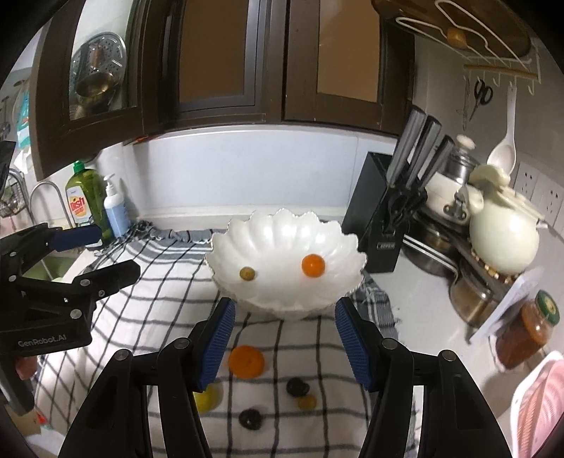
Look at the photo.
point <406, 73> observed depth: 15.3 in.
point <150, 359> to point <406, 73> straight line: 28.1 in.
point <384, 210> z distance from camera: 13.8 in.
camera range to point <171, 231>: 19.7 in.
point <150, 359> depth value: 2.5 in.
d_depth(point <139, 334>, point <222, 398>): 2.3 in.
point <199, 328> depth estimate: 3.3 in.
